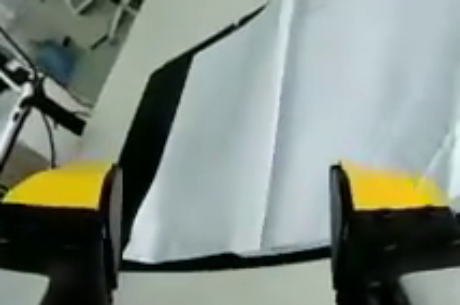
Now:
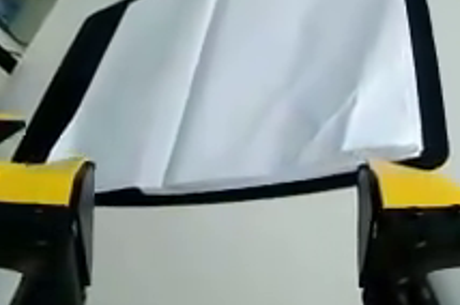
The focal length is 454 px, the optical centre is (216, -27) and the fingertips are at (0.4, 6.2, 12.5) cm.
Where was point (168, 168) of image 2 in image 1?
[264, 230]
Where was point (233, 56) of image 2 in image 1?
[315, 104]
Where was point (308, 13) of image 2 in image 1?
[387, 49]
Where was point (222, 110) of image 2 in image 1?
[313, 163]
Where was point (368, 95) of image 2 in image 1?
out of view
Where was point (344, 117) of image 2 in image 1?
[446, 158]
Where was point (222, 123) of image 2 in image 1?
[315, 177]
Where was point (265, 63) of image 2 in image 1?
[351, 108]
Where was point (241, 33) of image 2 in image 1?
[320, 77]
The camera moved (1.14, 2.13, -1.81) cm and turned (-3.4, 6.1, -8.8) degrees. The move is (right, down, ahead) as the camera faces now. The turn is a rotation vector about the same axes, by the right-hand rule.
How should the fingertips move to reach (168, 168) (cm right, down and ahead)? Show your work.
Same point in image 1: (264, 230)
Lens distortion: too large to triangulate
Depth ≈ 31.6 cm
Right of the camera ≈ -3.6 cm
Down from the camera ≈ 14.6 cm
Offset = (right, down, depth) − fingertips = (-3.6, 14.6, 31.6) − (0.4, 6.2, 12.5) = (-4.0, 8.4, 19.1) cm
Between the fingers? no
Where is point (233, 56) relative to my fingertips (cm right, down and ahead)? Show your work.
Same point in image 1: (315, 104)
Lens distortion: too large to triangulate
Depth ≈ 37.3 cm
Right of the camera ≈ 1.4 cm
Down from the camera ≈ 7.0 cm
Offset = (right, down, depth) − fingertips = (1.4, 7.0, 37.3) − (0.4, 6.2, 12.5) = (1.0, 0.8, 24.8) cm
Between the fingers? no
